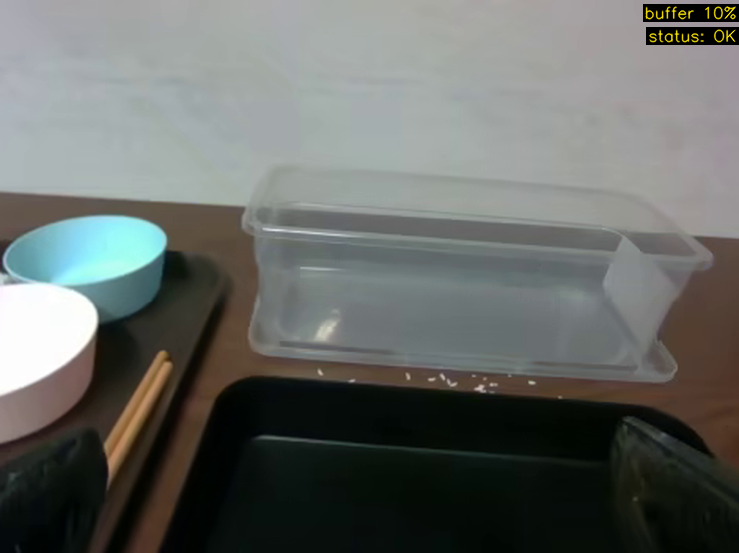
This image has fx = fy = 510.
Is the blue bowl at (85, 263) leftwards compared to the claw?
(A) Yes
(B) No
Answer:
(A) Yes
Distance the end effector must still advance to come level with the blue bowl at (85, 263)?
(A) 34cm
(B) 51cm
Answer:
(A) 34cm
